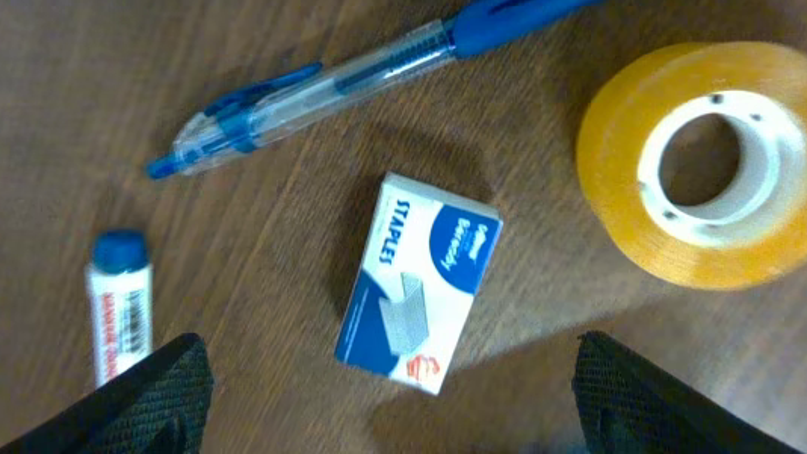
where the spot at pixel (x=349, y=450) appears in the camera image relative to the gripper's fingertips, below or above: below
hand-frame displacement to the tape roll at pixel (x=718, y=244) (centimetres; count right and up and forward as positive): (7, 1, 2)
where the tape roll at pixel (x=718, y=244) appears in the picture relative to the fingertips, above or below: above
